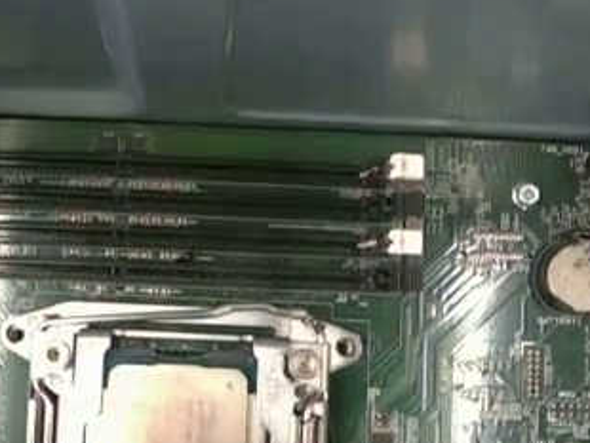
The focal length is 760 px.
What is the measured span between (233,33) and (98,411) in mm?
107

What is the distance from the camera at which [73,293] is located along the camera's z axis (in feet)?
0.686

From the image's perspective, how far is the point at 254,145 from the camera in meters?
0.220

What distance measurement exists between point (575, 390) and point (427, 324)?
0.155ft

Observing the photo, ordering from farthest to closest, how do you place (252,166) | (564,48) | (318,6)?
1. (252,166)
2. (564,48)
3. (318,6)

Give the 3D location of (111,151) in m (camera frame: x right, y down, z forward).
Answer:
(-0.053, -0.020, 0.215)

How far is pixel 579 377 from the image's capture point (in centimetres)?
22.6

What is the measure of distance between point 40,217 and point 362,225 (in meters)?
0.092

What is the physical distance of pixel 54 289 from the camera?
0.208m

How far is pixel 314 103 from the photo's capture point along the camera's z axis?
0.210 meters

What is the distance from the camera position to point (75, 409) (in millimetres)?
199

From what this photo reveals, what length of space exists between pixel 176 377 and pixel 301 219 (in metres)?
0.057

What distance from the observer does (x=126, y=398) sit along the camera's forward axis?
200 millimetres

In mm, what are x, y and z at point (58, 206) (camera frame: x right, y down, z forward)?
(-68, -4, 210)

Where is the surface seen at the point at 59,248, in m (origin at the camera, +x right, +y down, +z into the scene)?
(-0.067, 0.007, 0.209)

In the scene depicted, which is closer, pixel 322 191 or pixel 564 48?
pixel 564 48

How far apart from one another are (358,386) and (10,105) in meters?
0.129

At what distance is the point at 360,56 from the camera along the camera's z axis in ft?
0.570

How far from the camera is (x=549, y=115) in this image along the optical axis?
216 millimetres

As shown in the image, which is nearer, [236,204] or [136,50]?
[136,50]

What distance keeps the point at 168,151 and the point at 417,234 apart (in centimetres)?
7.4

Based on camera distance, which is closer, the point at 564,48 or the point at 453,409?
the point at 564,48

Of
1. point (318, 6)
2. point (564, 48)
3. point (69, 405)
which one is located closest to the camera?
point (318, 6)
